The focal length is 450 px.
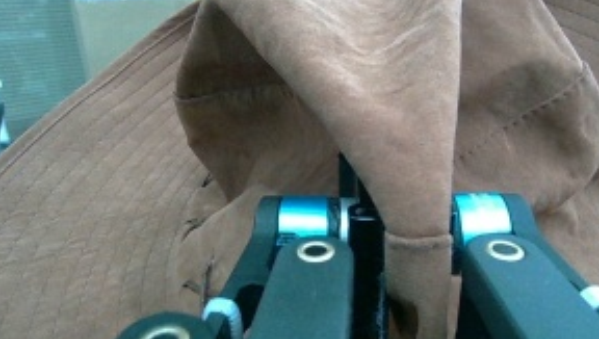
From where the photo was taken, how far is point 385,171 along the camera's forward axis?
8.0 cm

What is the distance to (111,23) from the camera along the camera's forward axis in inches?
65.71

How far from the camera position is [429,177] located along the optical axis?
0.255ft

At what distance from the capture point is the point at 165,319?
0.202ft

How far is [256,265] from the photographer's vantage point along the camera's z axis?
78 mm

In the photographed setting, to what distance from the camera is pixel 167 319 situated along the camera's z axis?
0.202 feet

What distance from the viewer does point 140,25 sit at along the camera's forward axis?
1707 mm

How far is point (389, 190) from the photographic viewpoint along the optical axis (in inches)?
3.09
